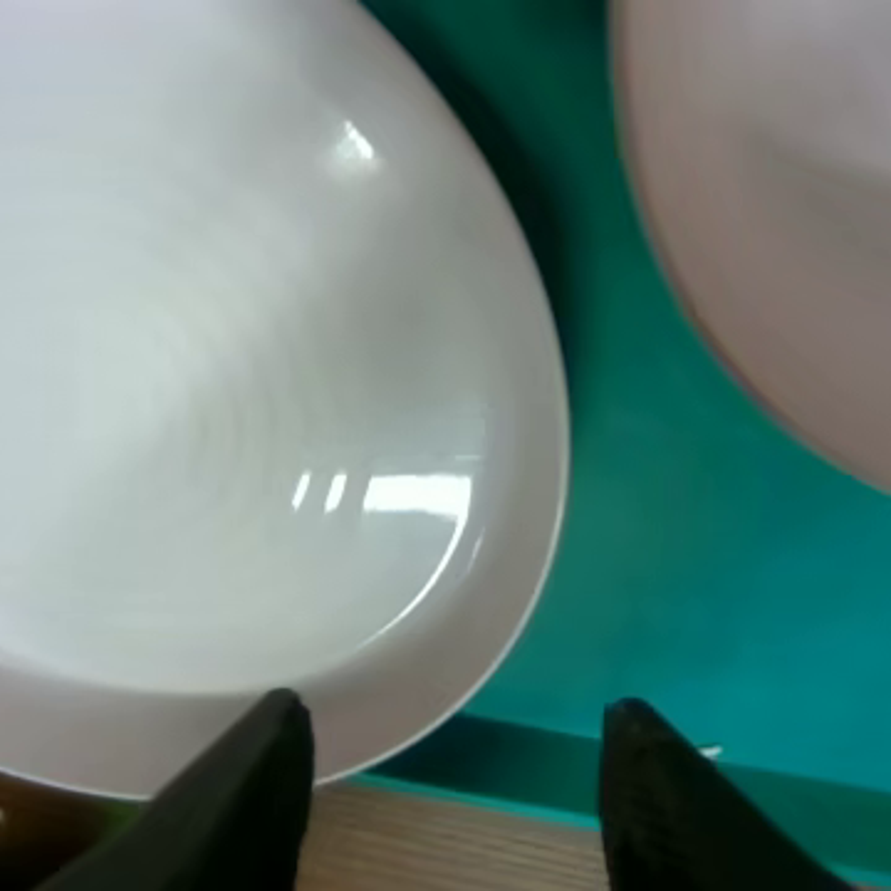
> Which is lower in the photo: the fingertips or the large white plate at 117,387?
the fingertips
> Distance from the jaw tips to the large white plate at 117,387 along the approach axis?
approximately 76 mm
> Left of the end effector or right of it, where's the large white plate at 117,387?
left
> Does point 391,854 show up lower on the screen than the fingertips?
yes
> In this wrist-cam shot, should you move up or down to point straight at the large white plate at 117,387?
up
